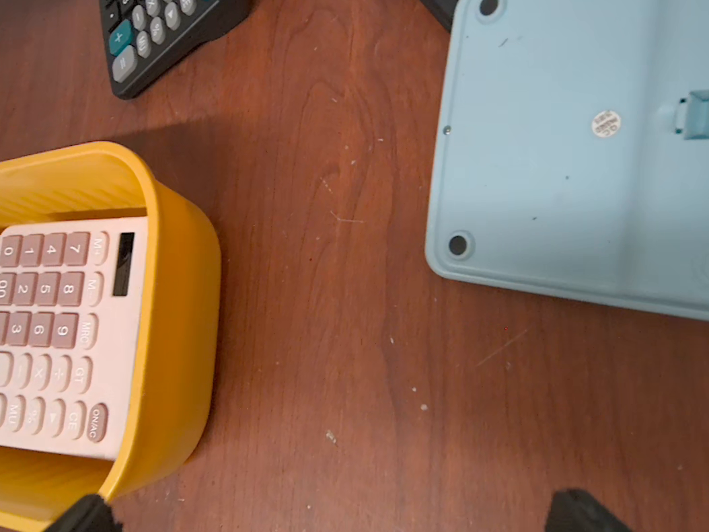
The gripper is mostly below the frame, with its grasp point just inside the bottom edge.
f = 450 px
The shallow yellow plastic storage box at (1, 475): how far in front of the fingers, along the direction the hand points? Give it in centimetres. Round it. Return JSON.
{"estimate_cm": 10}
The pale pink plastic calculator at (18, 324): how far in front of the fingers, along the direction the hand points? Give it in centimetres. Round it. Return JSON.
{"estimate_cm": 15}
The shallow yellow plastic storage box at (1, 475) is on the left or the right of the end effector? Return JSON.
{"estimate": "left"}
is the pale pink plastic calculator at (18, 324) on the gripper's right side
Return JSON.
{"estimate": false}
